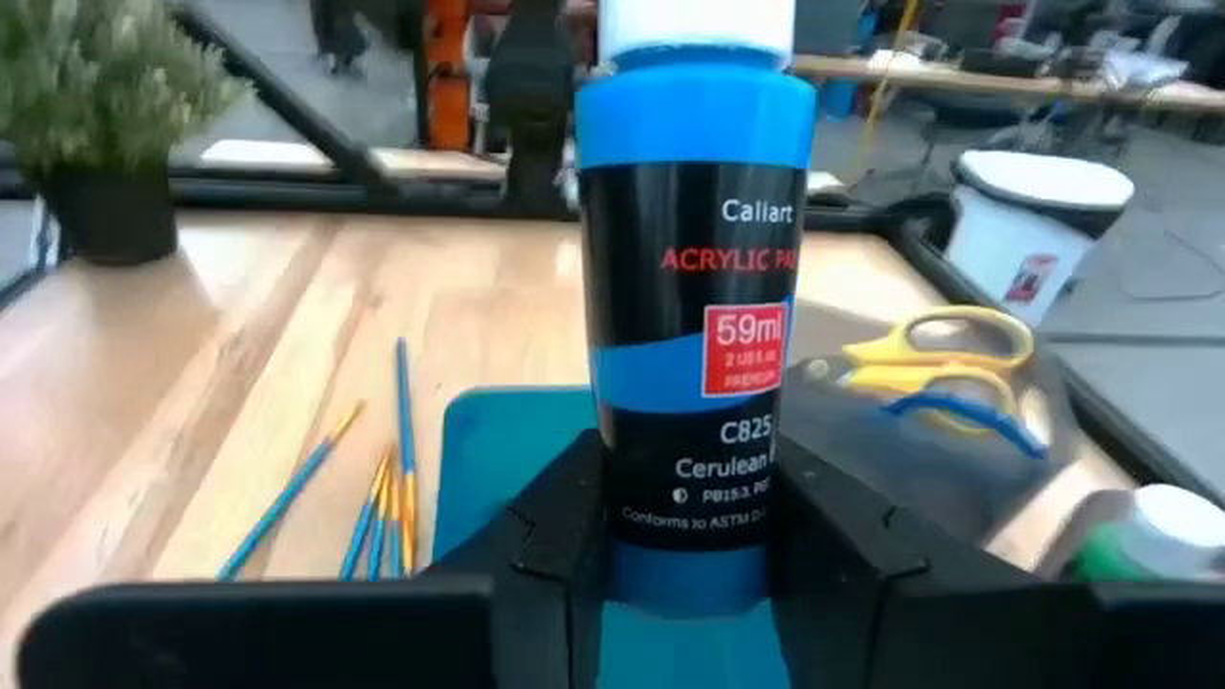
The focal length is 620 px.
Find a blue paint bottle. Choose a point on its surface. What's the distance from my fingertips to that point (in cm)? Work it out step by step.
Where the fingertips would meet: pixel (675, 450), depth ≈ 10.9 cm
Blue paint bottle: pixel (693, 289), depth ≈ 7.5 cm
Forward = object depth − fingertip depth = 7.5 − 10.9 = -3.4 cm
Right of the fingertips ≈ -0.1 cm
Down from the fingertips ≈ -2.5 cm
Total distance = √(forward² + right² + down²) = √((-3.4)² + (-0.1)² + (-2.5)²) = 4.2 cm
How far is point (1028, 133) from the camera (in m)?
2.716
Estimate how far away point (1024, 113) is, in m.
2.685
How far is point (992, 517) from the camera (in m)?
0.296
